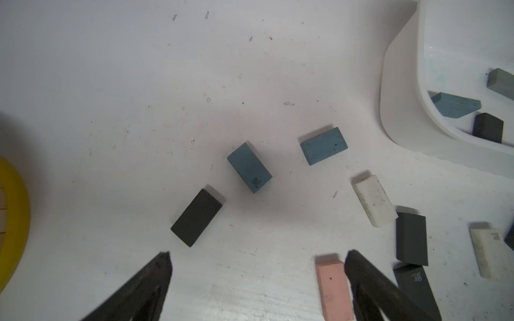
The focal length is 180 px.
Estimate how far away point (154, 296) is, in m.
0.083
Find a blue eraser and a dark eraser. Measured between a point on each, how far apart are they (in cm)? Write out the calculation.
Blue eraser: pixel (243, 159), depth: about 18.3 cm
Dark eraser: pixel (195, 218), depth: about 16.9 cm
Difference in the image plane: about 6.8 cm
Depth difference = 18.3 - 16.9 = 1.4 cm
Straight-line distance = sqrt(difference in the image plane^2 + depth difference^2) = sqrt(6.8^2 + 1.4^2) = 6.9 cm
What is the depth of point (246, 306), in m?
0.164
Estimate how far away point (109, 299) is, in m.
0.066
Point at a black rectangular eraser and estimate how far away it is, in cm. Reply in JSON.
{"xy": [409, 274], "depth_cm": 16.9}
